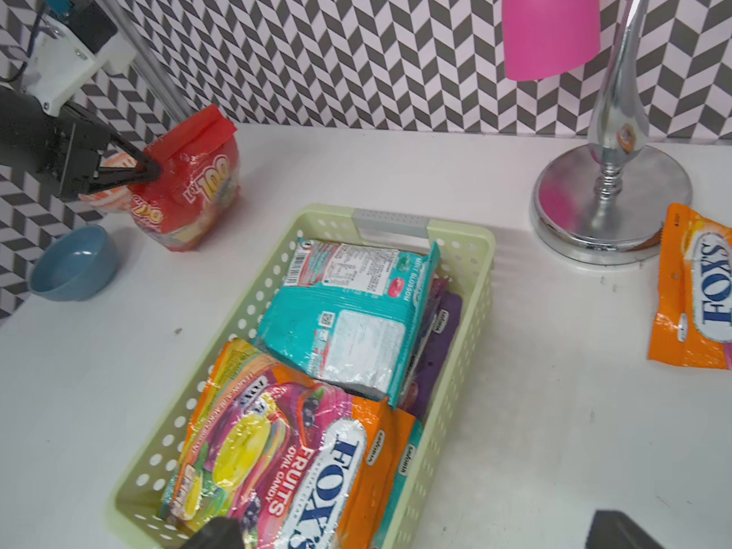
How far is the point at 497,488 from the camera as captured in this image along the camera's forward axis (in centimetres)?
27.3

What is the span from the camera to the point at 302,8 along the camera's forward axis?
0.521 metres

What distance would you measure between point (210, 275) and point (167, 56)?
435 millimetres

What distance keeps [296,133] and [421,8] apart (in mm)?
280

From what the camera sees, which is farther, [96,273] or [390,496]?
[96,273]

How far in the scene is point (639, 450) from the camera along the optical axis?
259mm

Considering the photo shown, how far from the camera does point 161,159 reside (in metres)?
0.480

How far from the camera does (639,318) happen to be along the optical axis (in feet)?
1.037

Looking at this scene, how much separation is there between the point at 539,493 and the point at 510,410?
0.200 feet

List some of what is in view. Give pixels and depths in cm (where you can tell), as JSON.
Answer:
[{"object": "blue bowl", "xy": [74, 261]}, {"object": "purple bag", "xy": [444, 331], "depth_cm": 35.8}]

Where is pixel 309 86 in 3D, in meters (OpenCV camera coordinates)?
(-0.081, -0.263, 0.606)

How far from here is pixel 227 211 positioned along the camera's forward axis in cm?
57.9

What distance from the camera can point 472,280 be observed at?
35.0 centimetres

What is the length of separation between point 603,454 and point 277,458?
24.2 centimetres

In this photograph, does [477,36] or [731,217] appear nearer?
[731,217]

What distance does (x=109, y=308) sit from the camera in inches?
21.04

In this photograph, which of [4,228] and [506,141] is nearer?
[506,141]

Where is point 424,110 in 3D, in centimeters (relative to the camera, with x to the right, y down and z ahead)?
(8.4, -20.8, 53.8)
